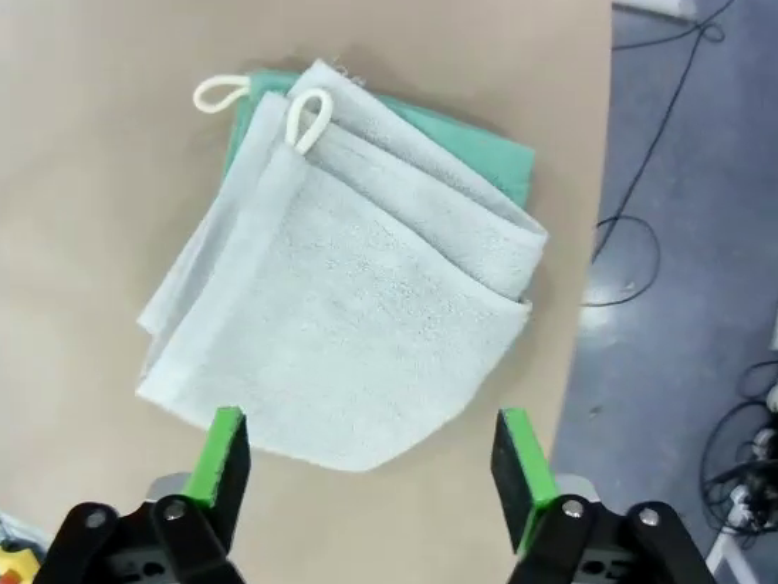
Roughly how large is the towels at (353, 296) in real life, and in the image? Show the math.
Actual size: about 17.4 cm
Edges: (206, 215), (489, 372)
Size in the image = sqrt((489 - 206)^2 + (372 - 215)^2) = 324 px
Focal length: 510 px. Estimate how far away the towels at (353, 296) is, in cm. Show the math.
Depth = focal length * actual size / size in the image = 510 * 17.4 / 324 = 27.4 cm
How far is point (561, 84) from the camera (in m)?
0.274
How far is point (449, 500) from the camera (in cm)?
34.1
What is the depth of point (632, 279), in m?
1.158
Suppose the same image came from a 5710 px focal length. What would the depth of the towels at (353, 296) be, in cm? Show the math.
Depth = focal length * actual size / size in the image = 5710 * 17.4 / 324 = 306.6 cm
